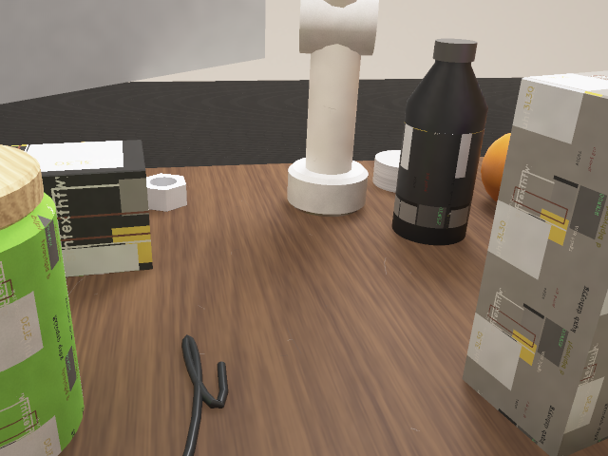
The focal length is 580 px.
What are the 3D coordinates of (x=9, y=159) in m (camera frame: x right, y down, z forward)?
(-0.118, -0.028, 0.229)

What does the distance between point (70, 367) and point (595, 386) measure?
228mm

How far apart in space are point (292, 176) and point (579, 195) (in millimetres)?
303

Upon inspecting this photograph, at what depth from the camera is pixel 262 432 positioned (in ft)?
0.907

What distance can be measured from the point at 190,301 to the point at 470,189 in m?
0.234

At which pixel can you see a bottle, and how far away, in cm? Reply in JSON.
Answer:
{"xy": [441, 148], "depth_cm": 43.8}

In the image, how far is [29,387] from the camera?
8.86 inches

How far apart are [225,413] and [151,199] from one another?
0.874 ft

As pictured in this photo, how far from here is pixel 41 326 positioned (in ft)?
0.735

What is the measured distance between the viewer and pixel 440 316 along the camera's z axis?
1.235 ft

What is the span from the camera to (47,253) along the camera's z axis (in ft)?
0.728

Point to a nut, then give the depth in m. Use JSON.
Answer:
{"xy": [166, 194], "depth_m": 0.502}

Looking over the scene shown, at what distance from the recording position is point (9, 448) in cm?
22.6

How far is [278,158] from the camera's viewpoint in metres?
2.928

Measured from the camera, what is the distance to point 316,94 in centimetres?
48.6

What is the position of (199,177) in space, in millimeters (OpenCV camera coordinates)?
(-106, -52, 592)
